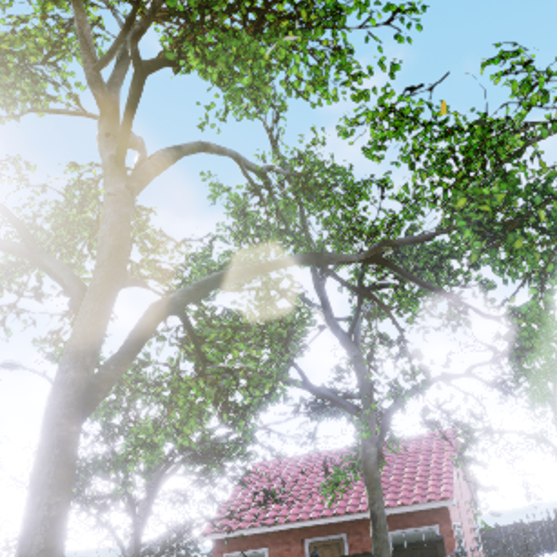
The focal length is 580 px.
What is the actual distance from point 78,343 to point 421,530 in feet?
58.8

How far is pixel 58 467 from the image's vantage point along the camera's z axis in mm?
6788

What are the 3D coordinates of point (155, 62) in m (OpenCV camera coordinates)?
(-1.73, -3.15, 8.99)

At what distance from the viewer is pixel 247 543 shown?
23.6m

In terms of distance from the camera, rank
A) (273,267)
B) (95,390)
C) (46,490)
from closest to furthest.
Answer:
(46,490) → (95,390) → (273,267)

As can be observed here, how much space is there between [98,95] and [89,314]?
4412 millimetres

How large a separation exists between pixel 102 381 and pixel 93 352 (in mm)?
379

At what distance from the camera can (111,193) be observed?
8737 mm

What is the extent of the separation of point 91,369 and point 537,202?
7.47 metres

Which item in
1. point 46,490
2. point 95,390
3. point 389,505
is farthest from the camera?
point 389,505

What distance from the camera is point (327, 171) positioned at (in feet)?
50.9

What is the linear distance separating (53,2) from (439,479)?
64.7 ft

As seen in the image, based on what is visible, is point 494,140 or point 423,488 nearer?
point 494,140

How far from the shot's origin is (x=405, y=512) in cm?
2146

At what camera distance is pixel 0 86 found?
37.8 ft

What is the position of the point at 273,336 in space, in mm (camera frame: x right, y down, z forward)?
(-37, 1543, 15209)

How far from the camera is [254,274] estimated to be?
28.7 ft

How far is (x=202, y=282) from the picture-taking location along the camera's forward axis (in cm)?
843

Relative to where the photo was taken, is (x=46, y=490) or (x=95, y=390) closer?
(x=46, y=490)

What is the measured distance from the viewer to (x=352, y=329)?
17055mm

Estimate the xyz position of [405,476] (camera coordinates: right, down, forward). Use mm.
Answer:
(5327, 8154, 23007)

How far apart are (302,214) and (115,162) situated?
9.17 metres
